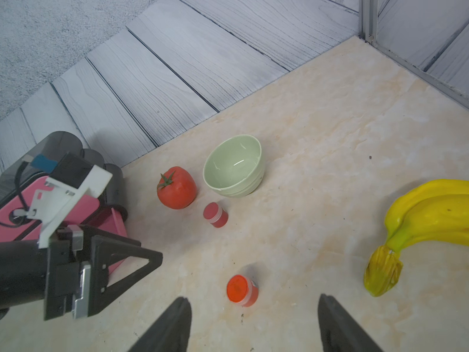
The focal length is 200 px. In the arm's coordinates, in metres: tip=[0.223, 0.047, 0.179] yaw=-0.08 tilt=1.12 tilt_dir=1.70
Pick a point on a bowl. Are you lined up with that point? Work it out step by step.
Bowl: pixel (242, 187)
Spot straight below the gripper: (317, 321)
Gap right in the picture ≈ -0.082 m
Gap up in the picture ≈ 0.166 m
Picture right, in the arm's axes = (cos(yaw), sin(yaw)) = (cos(-0.08), sin(-0.08)) = (0.997, -0.080)
Picture up, in the arm's axes = (-sin(yaw), cos(yaw)) = (0.080, 0.997)
Move = gap right × picture right + gap up × picture up = -0.082 × (0.997, -0.080) + 0.166 × (0.080, 0.997) = (-0.068, 0.172) m
Goal = tip + move = (0.223, 0.047) + (-0.068, 0.172) = (0.155, 0.219) m
Length of the move = √((-0.068)² + 0.172²) = 0.185 m
Lined up (within 0.02 m)? 0.185 ≥ 0.02, so no
